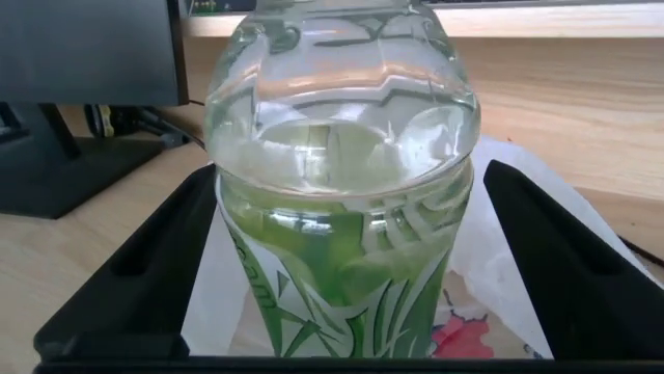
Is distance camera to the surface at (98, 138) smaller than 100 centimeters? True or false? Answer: True
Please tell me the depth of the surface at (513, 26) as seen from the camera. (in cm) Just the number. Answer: 24.8
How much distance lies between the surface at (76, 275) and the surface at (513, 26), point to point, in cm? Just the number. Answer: 40.4
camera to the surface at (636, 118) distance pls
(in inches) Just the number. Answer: 12.0
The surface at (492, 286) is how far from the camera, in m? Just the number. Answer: 0.215
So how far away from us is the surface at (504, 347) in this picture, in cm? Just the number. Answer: 20.5
